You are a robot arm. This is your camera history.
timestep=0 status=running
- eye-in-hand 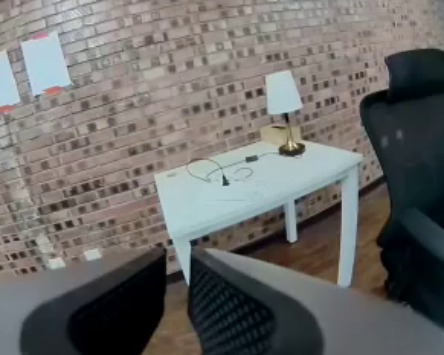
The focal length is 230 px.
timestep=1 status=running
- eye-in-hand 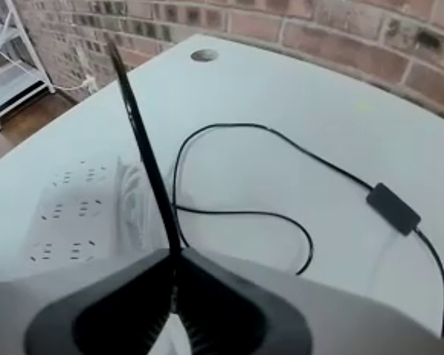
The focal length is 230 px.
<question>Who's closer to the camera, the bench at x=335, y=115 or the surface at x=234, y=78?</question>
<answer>the bench at x=335, y=115</answer>
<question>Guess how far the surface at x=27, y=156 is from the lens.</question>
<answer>approx. 0.268 metres</answer>
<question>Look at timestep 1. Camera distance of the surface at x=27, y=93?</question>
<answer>approx. 1.392 metres</answer>
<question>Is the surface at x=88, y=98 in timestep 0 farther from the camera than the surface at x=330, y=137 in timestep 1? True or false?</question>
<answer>true</answer>
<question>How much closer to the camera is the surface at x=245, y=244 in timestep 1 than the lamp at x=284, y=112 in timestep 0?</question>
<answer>0.760 metres</answer>
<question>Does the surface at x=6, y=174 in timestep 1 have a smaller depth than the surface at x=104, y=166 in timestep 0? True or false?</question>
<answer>true</answer>
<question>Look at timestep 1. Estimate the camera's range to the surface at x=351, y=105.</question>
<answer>approx. 0.343 metres</answer>
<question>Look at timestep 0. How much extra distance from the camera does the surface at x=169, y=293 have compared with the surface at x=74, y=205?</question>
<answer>approx. 0.291 metres</answer>
